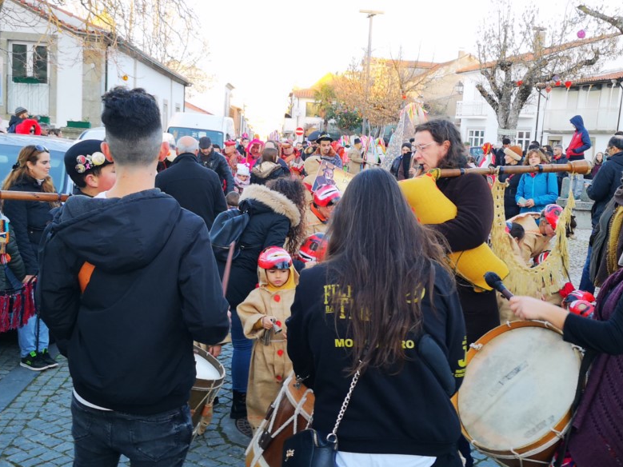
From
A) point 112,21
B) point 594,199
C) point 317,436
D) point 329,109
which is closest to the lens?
point 317,436

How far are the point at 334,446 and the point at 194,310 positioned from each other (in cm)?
67

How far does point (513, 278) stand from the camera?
15.2ft

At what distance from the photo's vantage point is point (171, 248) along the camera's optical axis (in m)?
2.41

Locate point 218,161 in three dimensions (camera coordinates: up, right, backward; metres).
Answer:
(1.13, -1.47, -10.88)

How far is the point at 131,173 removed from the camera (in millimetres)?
2487

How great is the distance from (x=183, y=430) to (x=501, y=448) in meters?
1.53

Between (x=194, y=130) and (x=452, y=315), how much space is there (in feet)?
72.4

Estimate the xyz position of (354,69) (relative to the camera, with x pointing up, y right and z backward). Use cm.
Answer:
(1029, 272, -4304)

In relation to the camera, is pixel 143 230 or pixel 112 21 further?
pixel 112 21

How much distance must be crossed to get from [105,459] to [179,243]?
0.90 m

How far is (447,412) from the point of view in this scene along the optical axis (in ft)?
7.41

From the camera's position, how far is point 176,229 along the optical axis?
2429mm

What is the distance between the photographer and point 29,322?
5887 millimetres

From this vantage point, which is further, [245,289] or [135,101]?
[245,289]

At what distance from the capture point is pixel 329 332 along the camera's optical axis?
7.49ft

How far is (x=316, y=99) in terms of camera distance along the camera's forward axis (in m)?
67.2

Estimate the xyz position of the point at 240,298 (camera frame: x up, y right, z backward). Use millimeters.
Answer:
(-473, -516, -4991)

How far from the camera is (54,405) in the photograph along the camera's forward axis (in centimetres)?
511

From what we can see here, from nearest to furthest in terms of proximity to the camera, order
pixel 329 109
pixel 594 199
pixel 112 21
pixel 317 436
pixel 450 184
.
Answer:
pixel 317 436, pixel 450 184, pixel 594 199, pixel 112 21, pixel 329 109

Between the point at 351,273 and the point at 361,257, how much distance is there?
0.06 meters

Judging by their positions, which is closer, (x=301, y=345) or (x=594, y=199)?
(x=301, y=345)

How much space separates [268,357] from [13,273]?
7.68 feet
